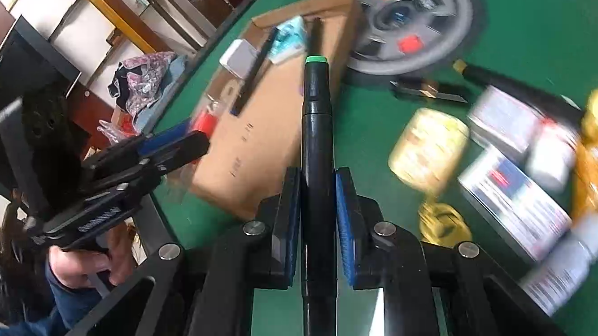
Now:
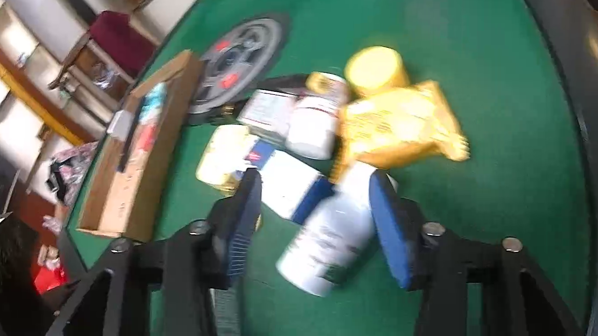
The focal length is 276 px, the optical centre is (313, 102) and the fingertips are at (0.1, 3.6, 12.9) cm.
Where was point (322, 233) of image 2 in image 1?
[564, 279]
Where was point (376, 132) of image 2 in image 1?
out of view
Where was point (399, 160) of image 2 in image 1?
out of view
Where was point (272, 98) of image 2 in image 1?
[513, 106]
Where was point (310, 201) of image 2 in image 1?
[554, 242]
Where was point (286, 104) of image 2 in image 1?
[531, 121]
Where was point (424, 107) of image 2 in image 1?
out of view
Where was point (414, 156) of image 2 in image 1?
out of view
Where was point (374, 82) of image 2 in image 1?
out of view
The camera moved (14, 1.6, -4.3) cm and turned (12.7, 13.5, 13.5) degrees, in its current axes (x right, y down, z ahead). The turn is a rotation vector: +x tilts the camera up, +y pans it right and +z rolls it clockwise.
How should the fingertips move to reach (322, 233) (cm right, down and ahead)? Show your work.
Match in image 1: (564, 279)
Lens distortion: too large to triangulate
Depth ≈ 13.7 cm
Right of the camera ≈ 0.5 cm
Down from the camera ≈ 7.1 cm
From the fingertips = (right, down, depth) - fingertips = (0.5, 7.1, 13.7) - (0.1, 3.6, 12.9) = (0.4, 3.5, 0.8) cm
If I closed now, would that point be between the fingertips? no
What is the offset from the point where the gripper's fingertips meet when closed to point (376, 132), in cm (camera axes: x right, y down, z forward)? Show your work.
Match in image 1: out of view, so can't triangulate
Depth ≈ 16.8 cm
Right of the camera = (x - centre x) × depth / focal length = (376 - 313) × 16.8 / 276 = 3.8 cm
Down from the camera = (y - centre y) × depth / focal length = (132 - 102) × 16.8 / 276 = 1.8 cm
From the fingertips = (right, down, depth) - fingertips = (3.8, 1.8, 16.8) - (0.1, 3.6, 12.9) = (3.7, -1.8, 3.9) cm
If I closed now, would that point be between the fingertips? no
